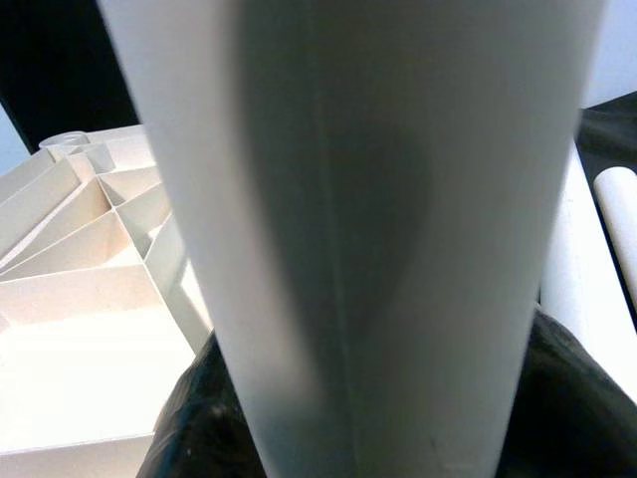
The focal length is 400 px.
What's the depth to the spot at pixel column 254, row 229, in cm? 5.0 centimetres
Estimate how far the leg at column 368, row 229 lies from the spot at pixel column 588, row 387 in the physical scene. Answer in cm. 4.3 centimetres
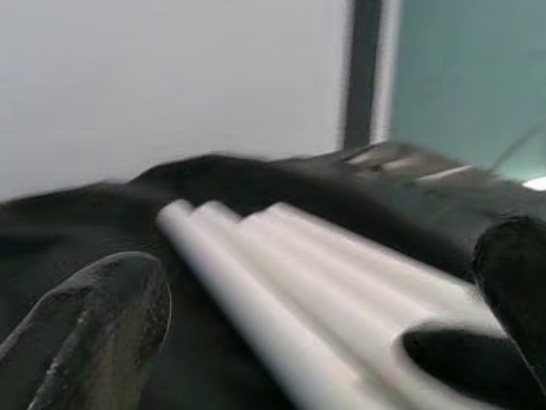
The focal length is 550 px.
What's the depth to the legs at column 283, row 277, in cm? 34.6 centimetres
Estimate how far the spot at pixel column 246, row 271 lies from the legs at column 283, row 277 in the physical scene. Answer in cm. 2.4 centimetres
